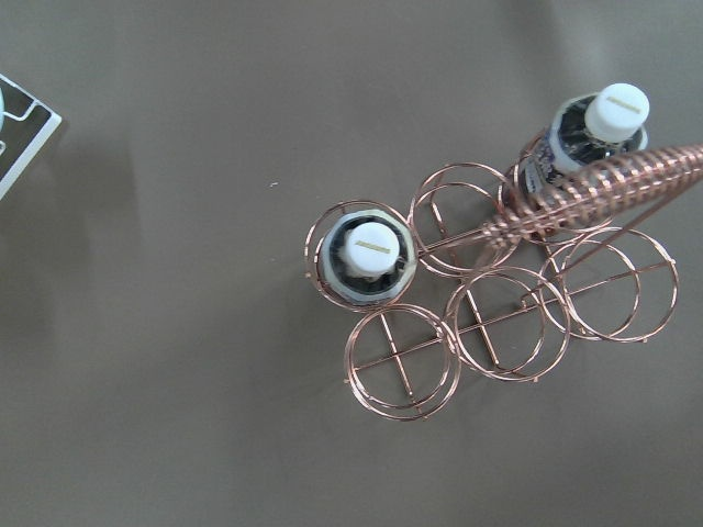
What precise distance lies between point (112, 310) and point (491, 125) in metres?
0.45

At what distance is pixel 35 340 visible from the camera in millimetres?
541

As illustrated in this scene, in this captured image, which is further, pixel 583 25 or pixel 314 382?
pixel 583 25

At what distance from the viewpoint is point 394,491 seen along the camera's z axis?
502 mm

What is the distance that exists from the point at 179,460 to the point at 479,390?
310mm

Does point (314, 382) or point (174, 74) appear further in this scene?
point (174, 74)

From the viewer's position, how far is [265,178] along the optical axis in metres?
0.56

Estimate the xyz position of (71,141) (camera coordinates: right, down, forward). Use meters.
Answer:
(-0.316, -0.142, 0.575)

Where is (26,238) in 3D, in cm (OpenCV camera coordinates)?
(-35.7, -3.0, 56.0)

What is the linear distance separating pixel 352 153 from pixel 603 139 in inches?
10.50

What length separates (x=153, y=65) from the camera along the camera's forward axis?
0.59 metres

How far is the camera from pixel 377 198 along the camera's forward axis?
551 millimetres

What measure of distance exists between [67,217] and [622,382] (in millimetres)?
609

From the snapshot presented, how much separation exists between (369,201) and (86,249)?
12.28 inches

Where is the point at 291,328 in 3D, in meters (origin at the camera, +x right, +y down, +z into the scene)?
(-0.063, 0.065, 0.532)

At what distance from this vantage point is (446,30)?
0.58 m

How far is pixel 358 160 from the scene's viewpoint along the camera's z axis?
55.8cm

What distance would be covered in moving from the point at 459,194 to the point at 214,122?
11.14 inches

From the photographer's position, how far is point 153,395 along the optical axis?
1.728 feet

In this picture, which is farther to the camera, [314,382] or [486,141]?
[486,141]

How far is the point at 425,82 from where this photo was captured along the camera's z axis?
569 millimetres
